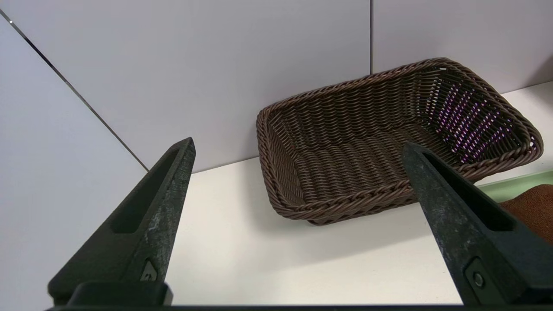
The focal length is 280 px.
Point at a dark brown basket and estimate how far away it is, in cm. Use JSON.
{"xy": [335, 132], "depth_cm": 45.1}
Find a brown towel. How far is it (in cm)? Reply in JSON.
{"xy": [530, 206], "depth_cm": 28.6}
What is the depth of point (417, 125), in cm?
44.8
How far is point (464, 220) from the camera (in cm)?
7.8
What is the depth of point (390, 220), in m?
0.366
